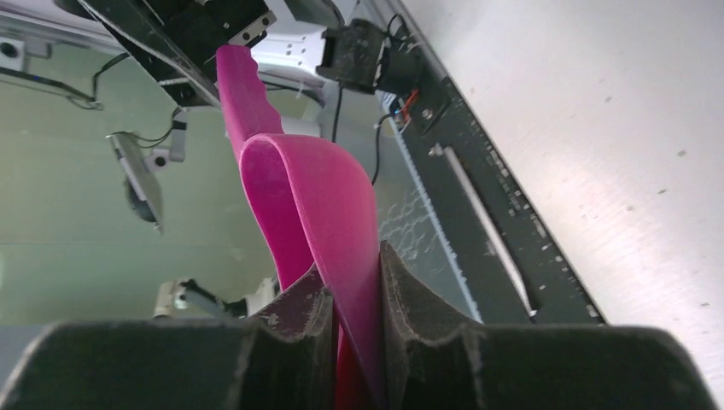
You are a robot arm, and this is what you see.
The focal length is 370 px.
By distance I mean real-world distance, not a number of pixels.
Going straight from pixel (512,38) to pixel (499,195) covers 17.8 cm.
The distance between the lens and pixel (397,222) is 57.5 cm.
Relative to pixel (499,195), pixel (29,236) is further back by 94.6 cm.
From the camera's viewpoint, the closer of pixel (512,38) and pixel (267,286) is pixel (512,38).
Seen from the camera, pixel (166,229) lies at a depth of 154.0 cm.
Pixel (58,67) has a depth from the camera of 70.7 cm.
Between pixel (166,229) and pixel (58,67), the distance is 94.2 cm.
